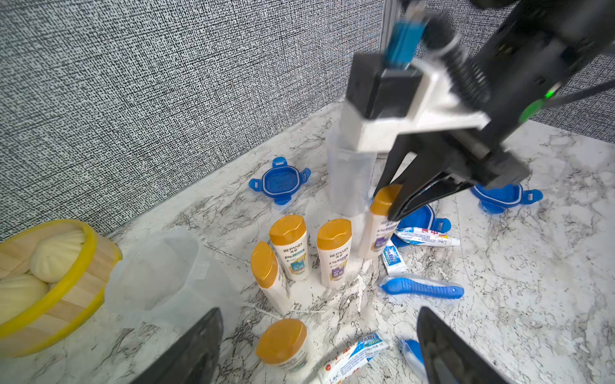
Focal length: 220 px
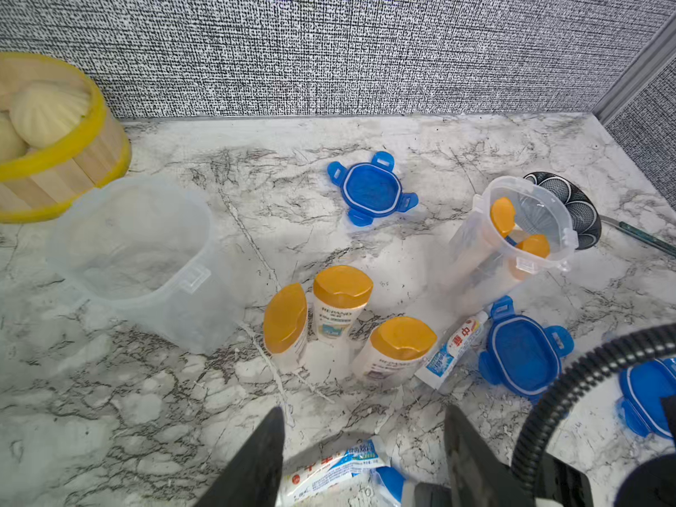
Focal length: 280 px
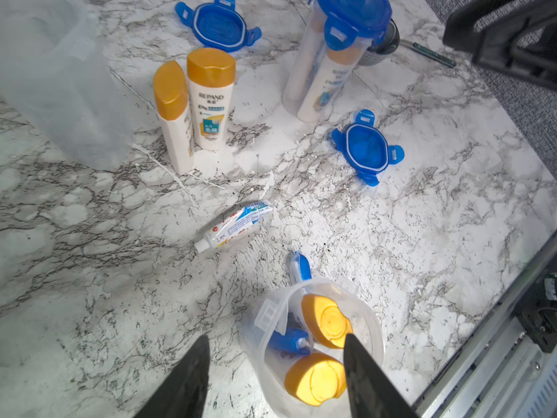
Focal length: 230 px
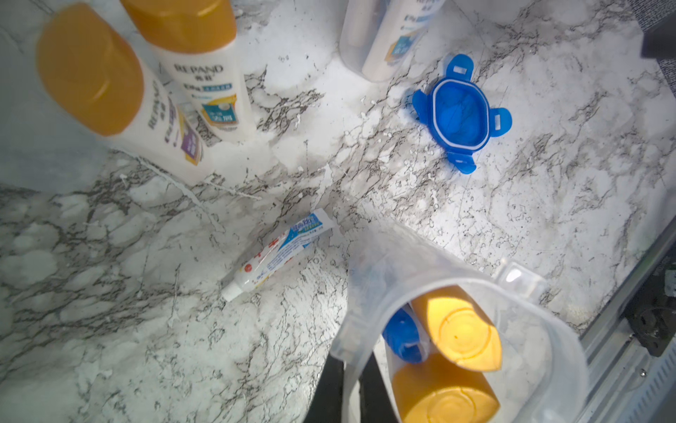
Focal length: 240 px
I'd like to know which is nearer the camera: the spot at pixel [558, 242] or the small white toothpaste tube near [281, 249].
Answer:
the small white toothpaste tube near [281, 249]
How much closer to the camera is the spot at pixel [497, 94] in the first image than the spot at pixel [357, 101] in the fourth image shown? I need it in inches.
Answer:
4.0 inches
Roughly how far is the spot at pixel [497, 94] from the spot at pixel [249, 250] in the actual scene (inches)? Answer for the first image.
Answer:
13.2 inches
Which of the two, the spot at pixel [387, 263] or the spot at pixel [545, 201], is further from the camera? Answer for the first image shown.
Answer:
the spot at pixel [545, 201]
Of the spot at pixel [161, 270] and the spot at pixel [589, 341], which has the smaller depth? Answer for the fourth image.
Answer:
the spot at pixel [161, 270]
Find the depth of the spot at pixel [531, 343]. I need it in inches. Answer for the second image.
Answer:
12.0 inches
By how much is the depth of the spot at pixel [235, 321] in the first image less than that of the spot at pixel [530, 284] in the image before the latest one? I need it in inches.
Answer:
4.3 inches
